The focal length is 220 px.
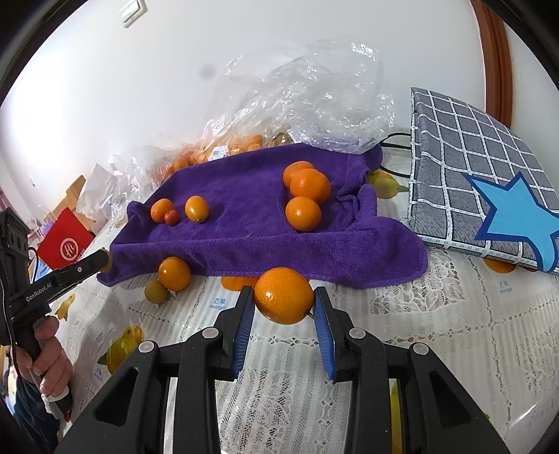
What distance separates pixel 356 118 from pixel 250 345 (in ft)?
1.015

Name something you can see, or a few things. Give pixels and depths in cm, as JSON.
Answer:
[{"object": "orange", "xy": [283, 295], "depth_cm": 10.2}]

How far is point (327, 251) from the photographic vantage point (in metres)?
0.149

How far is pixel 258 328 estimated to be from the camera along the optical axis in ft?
0.487

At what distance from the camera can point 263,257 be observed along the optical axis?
0.169 metres

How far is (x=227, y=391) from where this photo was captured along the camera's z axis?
4.55 inches

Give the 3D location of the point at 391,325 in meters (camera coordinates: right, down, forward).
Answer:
(0.072, 0.059, 0.124)

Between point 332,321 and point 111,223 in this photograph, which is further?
point 111,223

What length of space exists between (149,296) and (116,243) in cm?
13.5

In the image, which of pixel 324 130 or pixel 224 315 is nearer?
pixel 224 315

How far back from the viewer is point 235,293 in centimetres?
18.0

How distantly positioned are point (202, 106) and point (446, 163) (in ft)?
1.714

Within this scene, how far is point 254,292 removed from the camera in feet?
0.374

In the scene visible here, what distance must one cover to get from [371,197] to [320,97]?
9.12 inches

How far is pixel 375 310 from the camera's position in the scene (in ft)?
0.444

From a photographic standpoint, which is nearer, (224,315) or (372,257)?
(224,315)

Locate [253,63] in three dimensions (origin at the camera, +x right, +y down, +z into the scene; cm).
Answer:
(-6.5, -37.5, 34.7)

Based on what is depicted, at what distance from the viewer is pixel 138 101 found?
424 millimetres
